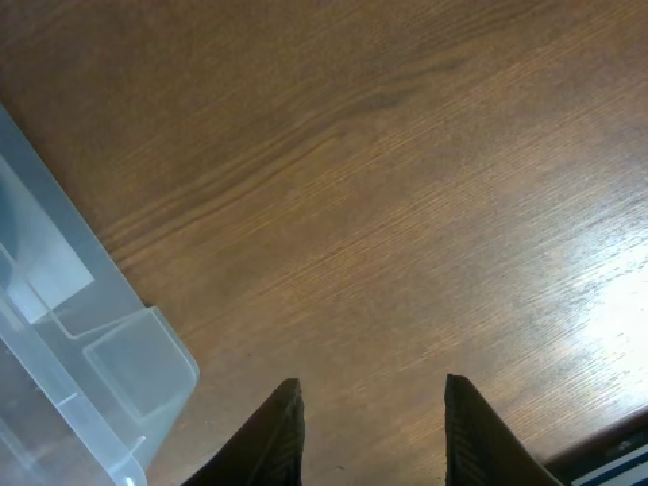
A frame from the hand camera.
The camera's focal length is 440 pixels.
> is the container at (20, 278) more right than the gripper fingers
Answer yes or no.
no
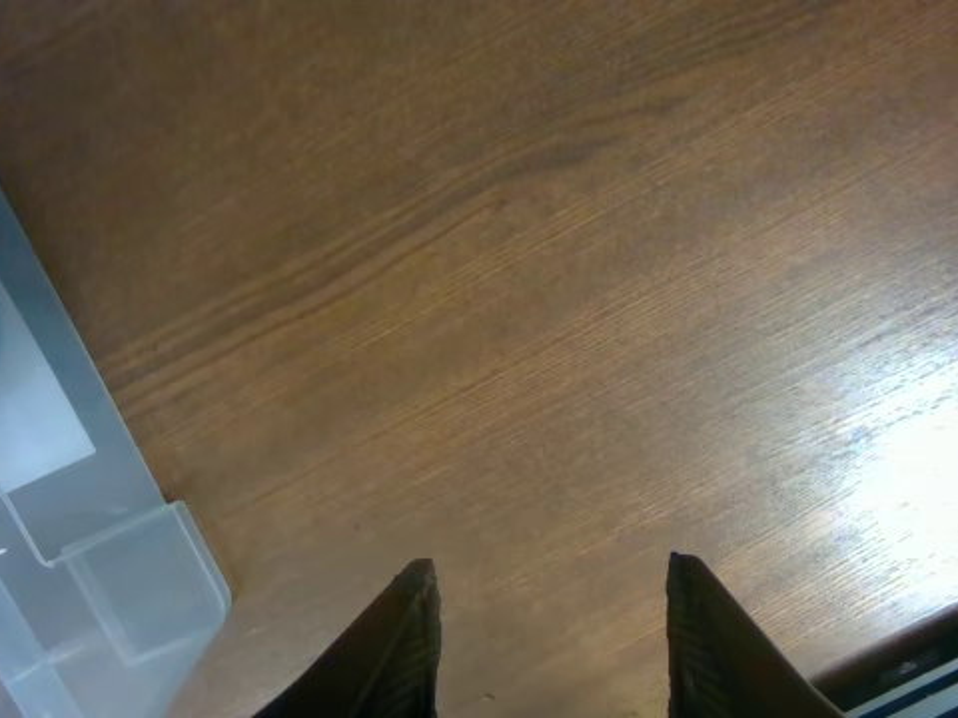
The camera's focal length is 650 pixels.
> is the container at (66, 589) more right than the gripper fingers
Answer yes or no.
no
